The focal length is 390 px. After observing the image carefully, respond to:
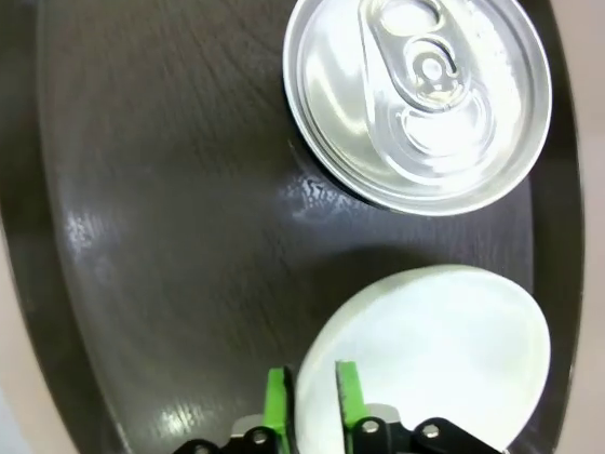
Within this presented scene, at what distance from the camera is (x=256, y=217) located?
176mm

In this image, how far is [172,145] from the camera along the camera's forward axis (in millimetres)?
164

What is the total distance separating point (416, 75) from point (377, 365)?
130 millimetres

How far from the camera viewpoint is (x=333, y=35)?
164mm

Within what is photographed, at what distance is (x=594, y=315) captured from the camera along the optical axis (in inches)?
8.97

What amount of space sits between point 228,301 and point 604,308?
0.270 m

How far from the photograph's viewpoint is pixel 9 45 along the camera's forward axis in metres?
0.141

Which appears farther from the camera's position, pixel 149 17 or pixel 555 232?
pixel 555 232

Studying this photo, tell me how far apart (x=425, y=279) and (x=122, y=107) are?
145mm

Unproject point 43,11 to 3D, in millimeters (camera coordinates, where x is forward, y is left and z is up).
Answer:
(142, 125, 108)

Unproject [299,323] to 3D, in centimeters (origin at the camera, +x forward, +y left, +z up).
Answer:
(18.6, 0.1, -4.7)

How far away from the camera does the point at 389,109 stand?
169mm

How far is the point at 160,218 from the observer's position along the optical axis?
166 millimetres

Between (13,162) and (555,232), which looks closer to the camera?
(13,162)

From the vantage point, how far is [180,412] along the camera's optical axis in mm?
183

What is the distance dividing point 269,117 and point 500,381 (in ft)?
0.512

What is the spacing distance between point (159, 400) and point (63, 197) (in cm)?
11.3

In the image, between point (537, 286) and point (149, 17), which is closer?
point (149, 17)

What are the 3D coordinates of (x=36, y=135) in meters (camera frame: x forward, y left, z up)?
(0.152, 0.125, 0.045)

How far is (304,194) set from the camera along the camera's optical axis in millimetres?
178

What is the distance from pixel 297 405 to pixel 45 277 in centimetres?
13.4
